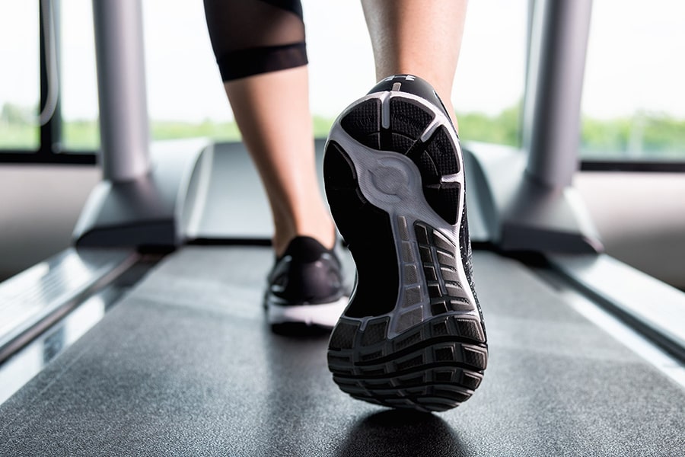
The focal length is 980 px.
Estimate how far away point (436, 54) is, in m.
0.780
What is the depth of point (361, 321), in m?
0.764
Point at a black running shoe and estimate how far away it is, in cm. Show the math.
Position in the image: (403, 253)
Opposite edges: (390, 79), (417, 408)
Apparent span = √((417 - 390)² + (408 - 79)²) = 330 px
True span ≈ 25.0 cm
Depth = focal length × true span / apparent span = 980 × 25.0 / 330 = 74.2 cm
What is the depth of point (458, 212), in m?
0.741
